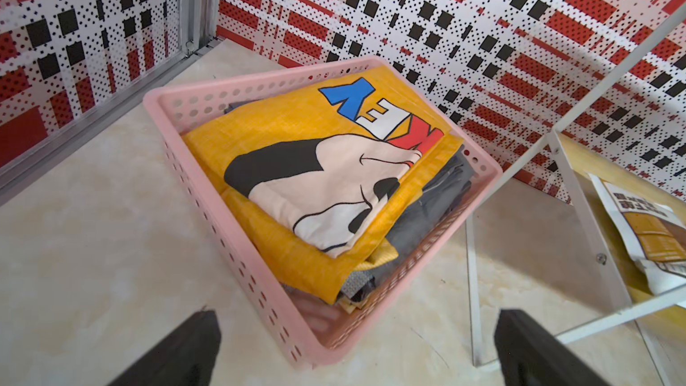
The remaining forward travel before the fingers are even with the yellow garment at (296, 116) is 24 cm.
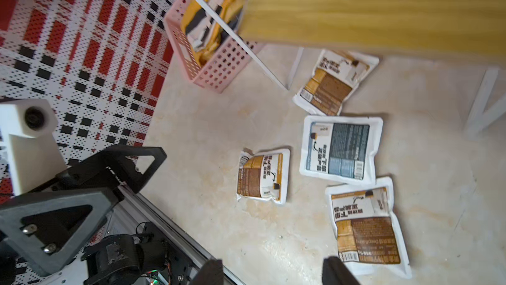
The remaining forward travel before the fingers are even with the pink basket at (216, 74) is 43 cm.
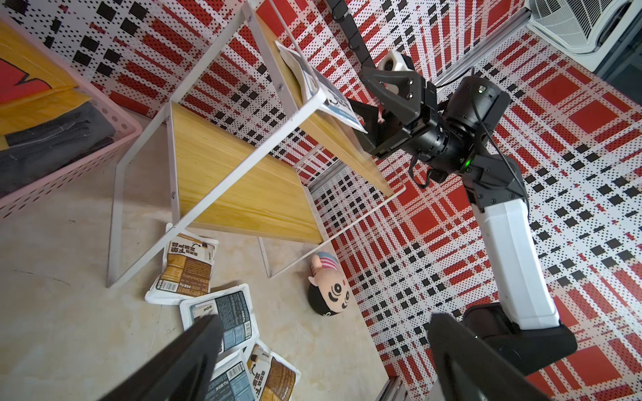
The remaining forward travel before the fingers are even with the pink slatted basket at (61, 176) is 19 cm.
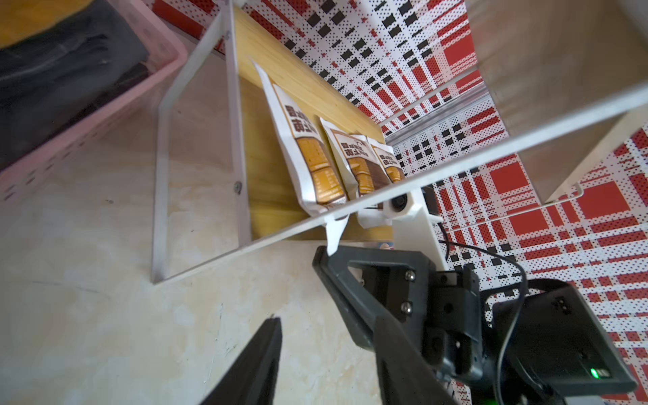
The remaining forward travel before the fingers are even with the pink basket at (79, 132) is 10 cm.
